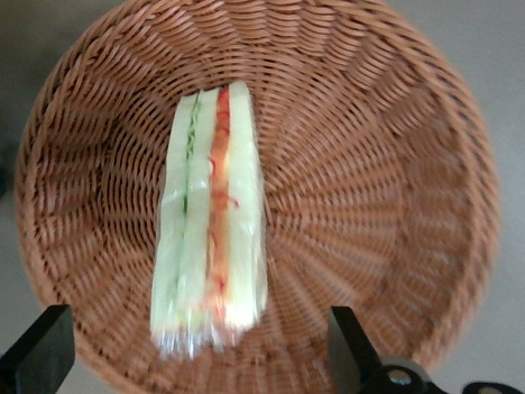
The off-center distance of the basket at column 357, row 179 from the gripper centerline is 95 mm to the right.
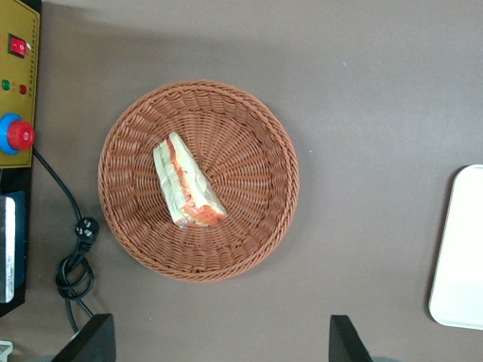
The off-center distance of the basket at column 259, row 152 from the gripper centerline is 26 mm to the right.
